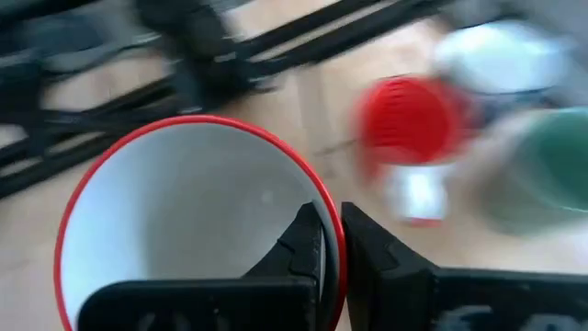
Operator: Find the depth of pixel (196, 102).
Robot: 42.3 centimetres
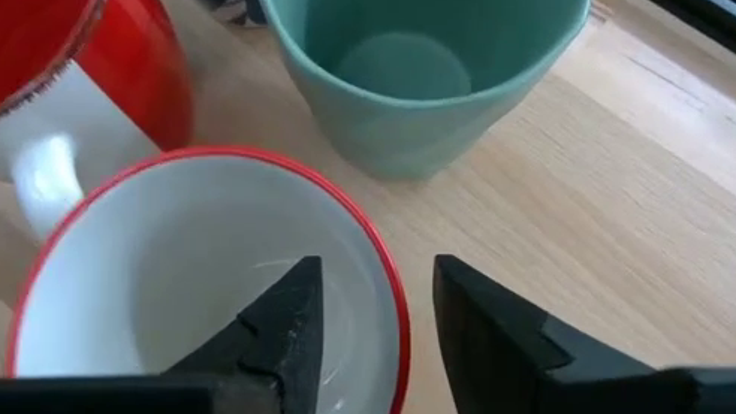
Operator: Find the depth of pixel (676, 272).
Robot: 21.0 centimetres
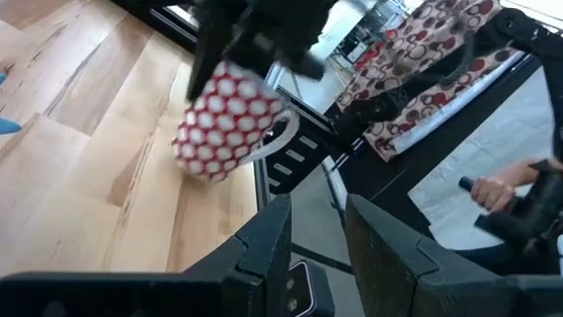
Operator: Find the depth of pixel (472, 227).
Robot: 179.8 centimetres
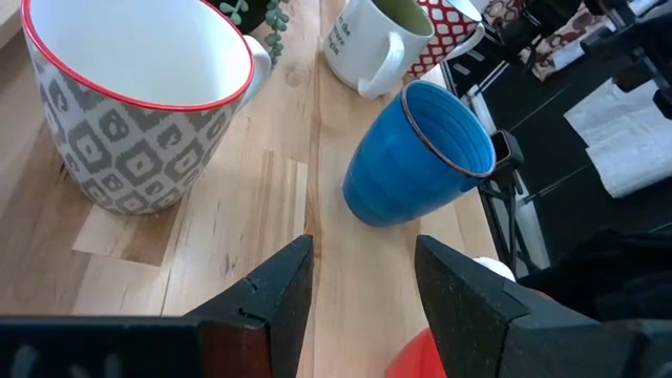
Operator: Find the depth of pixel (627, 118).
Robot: 171.6 centimetres
